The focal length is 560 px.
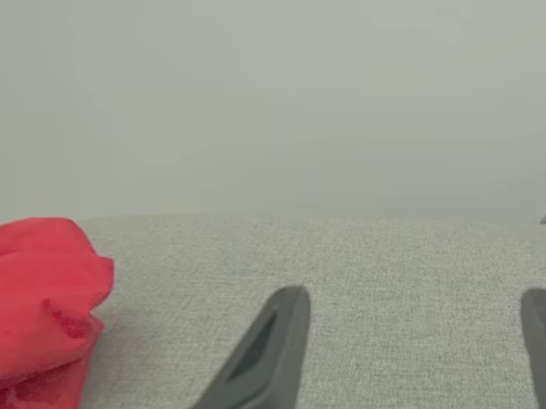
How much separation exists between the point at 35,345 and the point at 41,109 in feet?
2.115

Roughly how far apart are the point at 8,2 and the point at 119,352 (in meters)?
0.603

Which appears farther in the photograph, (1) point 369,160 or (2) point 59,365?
(1) point 369,160

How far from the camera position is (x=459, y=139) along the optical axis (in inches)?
26.26

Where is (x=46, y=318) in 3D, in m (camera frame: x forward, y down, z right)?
(0.246, 0.046, -0.087)

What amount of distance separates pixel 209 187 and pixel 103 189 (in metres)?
0.154

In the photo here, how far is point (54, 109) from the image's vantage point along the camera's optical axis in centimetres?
82.6

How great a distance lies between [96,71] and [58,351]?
590 mm

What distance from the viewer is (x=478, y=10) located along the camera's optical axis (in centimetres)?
60.2

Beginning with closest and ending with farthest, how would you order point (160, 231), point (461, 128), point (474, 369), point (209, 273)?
point (474, 369) < point (209, 273) < point (160, 231) < point (461, 128)

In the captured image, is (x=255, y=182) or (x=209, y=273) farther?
(x=255, y=182)

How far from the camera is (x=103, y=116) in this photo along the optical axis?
2.650 ft

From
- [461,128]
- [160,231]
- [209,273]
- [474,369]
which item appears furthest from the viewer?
[461,128]

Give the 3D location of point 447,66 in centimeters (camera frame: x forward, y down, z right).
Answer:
(63.7, -16.2, 19.8)

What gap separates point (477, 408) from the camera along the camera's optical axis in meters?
0.226

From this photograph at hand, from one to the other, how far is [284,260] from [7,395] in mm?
178

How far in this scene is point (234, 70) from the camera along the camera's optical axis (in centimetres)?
72.2

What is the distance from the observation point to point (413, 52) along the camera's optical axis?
0.645m

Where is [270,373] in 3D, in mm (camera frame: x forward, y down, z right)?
(83, 25, 0)

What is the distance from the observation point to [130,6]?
72.8cm

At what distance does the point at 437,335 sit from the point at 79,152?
26.36 inches

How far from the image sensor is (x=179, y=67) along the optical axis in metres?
0.743
